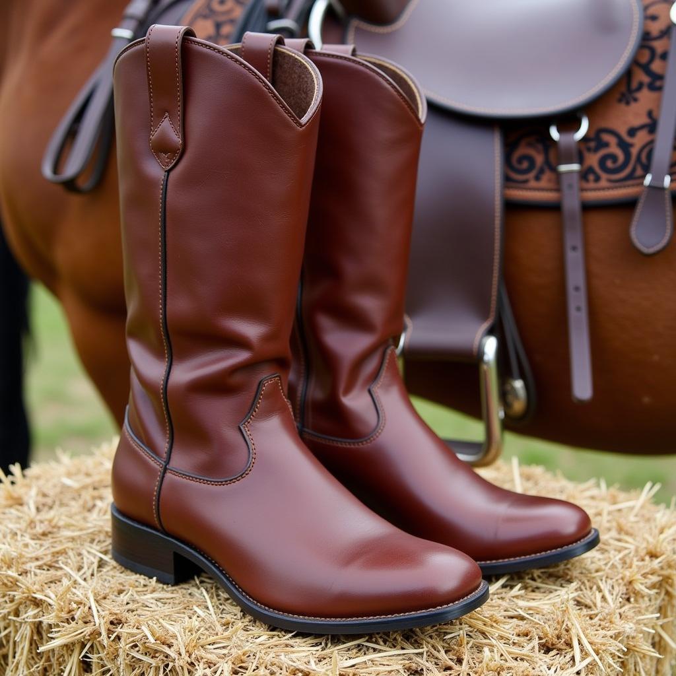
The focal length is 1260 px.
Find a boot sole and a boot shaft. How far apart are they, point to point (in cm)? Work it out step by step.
Boot sole: at (192, 561), depth ~ 87.9 cm
Boot shaft: at (208, 236), depth ~ 82.8 cm
Gap across the image ~ 22.3 cm
Depth gap = 87.9 - 82.8 = 5.1 cm
Straight-line distance = sqrt(gap across the image**2 + depth gap**2) = sqrt(22.3**2 + 5.1**2) = 22.9 cm
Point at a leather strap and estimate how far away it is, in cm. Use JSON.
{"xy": [575, 266], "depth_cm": 102.3}
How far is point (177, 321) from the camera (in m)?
0.84
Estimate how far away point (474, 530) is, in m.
0.88
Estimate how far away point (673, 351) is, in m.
1.02
